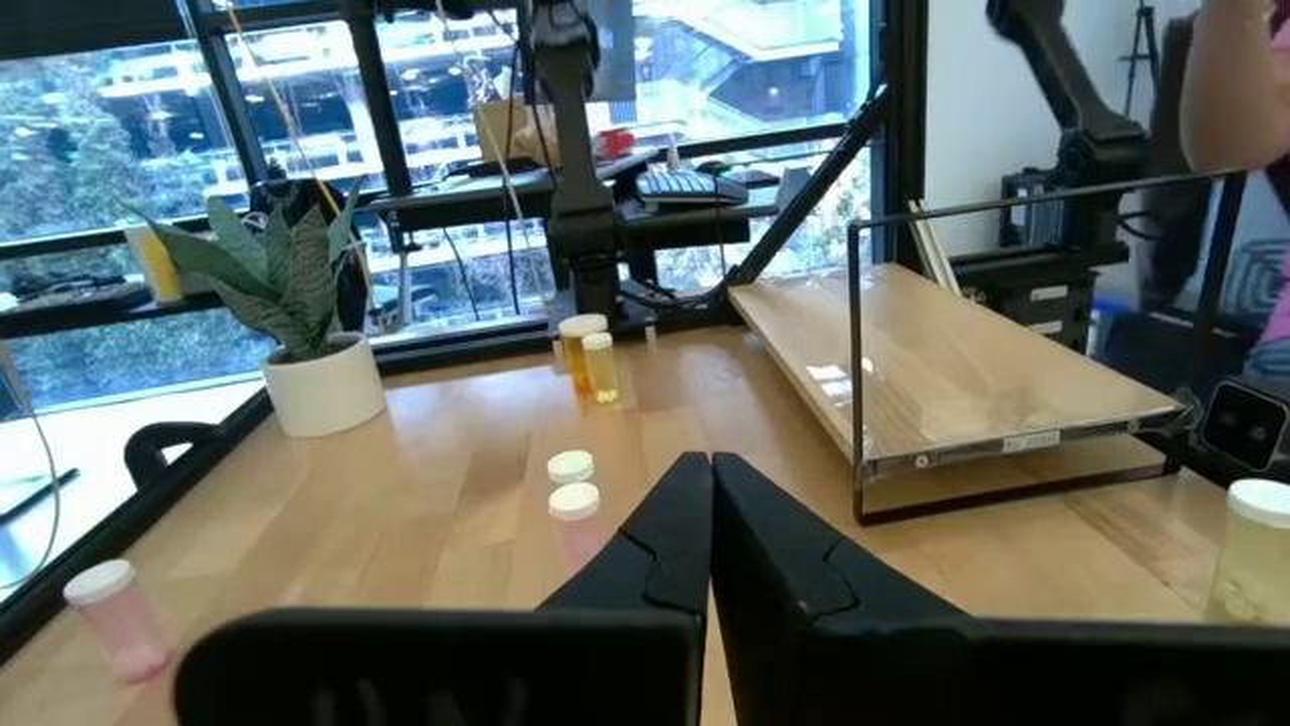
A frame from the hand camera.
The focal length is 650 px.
toward the pink bottle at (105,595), the camera-relative depth direction for the potted plant: closer
The way the pink bottle must go, vertically in the frame, to land at the potted plant is up.
